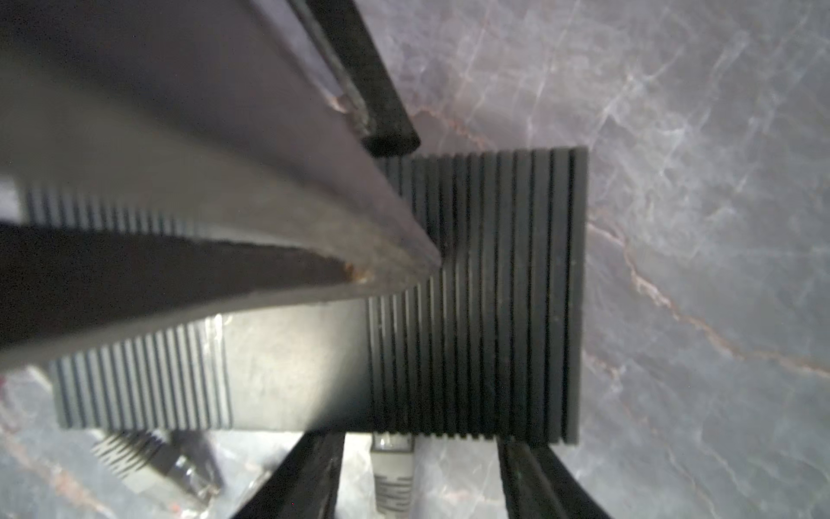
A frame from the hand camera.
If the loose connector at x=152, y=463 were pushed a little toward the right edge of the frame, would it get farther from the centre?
no
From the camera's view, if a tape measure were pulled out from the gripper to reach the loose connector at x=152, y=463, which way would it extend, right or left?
left
